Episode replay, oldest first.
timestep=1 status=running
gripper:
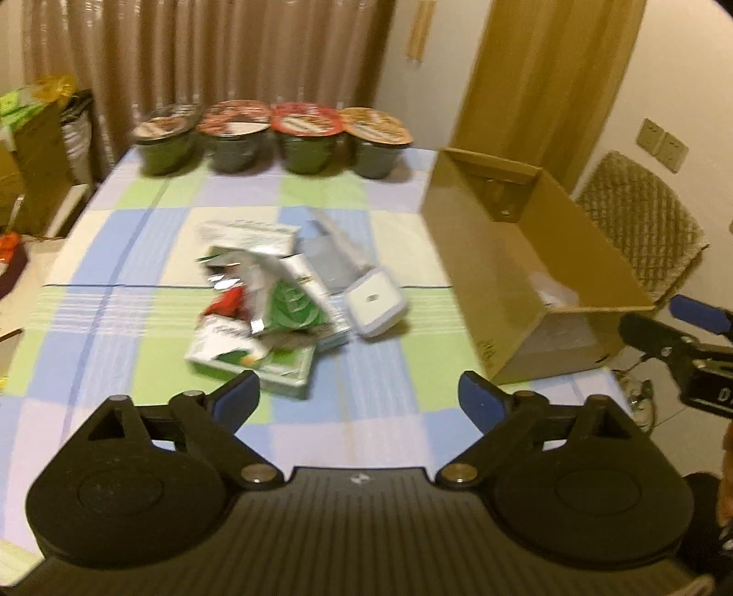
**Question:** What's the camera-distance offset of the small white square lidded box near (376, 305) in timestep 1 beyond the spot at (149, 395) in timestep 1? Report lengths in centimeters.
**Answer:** 8.6

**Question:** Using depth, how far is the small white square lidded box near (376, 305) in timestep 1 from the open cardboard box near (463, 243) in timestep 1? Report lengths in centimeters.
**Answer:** 14.7

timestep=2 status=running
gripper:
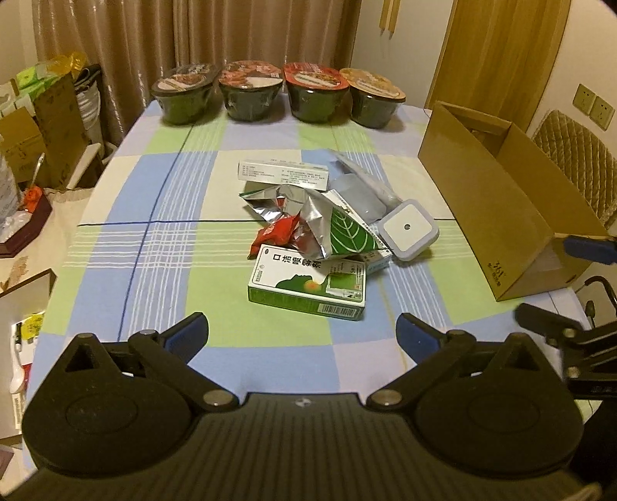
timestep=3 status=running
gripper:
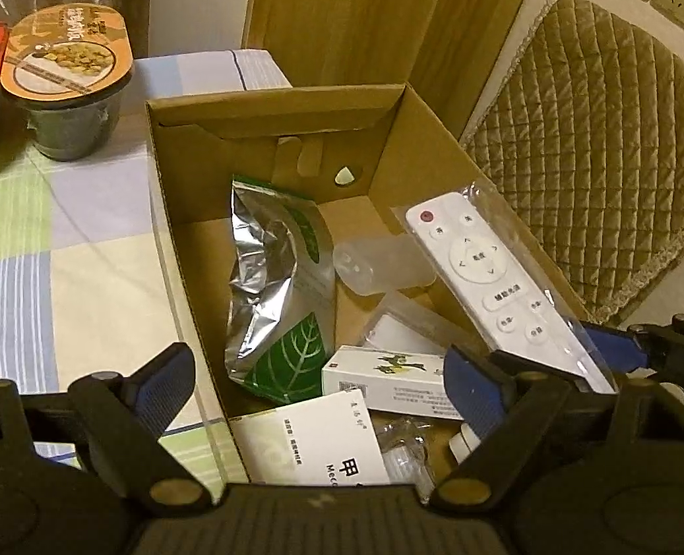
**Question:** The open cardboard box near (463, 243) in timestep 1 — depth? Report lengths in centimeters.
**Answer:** 42.0

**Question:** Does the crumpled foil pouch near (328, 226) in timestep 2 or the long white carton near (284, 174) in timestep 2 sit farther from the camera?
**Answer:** long white carton

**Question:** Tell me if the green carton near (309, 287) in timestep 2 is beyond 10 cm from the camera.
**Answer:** Yes.

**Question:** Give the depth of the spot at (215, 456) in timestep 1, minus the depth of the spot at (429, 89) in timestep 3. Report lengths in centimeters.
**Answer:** -77.7

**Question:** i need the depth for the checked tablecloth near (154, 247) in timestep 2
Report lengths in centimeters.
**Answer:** 32.6

